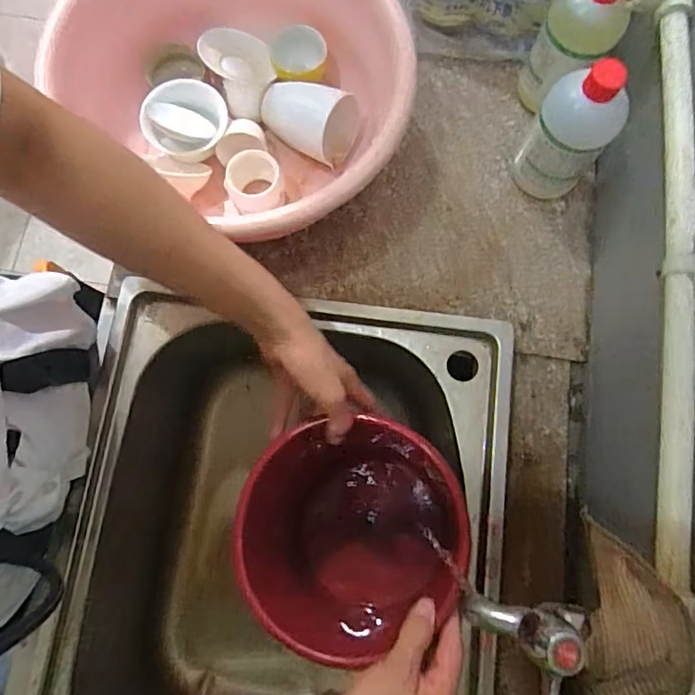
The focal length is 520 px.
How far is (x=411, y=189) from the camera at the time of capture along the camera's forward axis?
0.56 meters

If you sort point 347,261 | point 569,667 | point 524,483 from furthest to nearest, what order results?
point 347,261
point 524,483
point 569,667

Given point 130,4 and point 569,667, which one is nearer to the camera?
point 569,667

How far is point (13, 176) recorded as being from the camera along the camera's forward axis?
32.2 centimetres

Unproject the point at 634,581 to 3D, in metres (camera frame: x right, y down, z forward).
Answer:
(0.179, 0.146, 0.330)

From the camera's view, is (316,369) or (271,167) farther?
(271,167)

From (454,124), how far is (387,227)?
14.8 centimetres

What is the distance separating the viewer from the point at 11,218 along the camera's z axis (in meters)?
0.65

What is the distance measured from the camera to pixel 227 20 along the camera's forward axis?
579 mm

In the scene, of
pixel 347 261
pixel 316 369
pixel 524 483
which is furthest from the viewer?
pixel 347 261

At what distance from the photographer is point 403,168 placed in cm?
56.6

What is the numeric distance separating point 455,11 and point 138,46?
1.194ft

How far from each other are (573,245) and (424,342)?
0.20 metres

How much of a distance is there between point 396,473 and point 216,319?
0.26 metres

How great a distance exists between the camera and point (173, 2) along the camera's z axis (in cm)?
56.6

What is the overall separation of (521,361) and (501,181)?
0.20 meters

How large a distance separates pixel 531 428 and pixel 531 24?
0.43 meters

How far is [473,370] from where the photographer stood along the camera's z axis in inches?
20.36

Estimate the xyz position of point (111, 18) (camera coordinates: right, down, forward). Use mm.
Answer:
(-263, -368, 579)

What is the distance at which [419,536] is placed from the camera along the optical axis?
0.56 m

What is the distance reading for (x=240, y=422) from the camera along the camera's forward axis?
2.295ft

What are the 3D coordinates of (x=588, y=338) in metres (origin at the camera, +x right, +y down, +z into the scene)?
(0.247, -0.010, 0.535)

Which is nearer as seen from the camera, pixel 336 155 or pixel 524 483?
pixel 524 483
